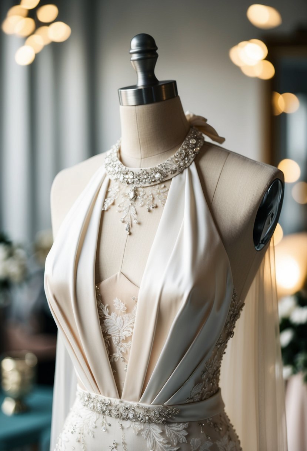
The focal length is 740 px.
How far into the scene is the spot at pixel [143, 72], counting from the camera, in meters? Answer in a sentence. The depth is 1.30 m.
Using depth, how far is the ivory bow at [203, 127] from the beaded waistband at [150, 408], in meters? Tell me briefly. Roughly 0.54 m in a straight line.
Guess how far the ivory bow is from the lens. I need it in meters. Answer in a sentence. It's about 1.41 m away.
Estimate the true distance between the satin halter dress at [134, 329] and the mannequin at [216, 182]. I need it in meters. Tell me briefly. Somewhere around 0.30 m.
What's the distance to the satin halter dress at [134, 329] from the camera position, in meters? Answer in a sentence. I'd say 1.24 m.
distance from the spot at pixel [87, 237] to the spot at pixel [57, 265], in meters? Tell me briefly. Roughly 0.07 m in a straight line.
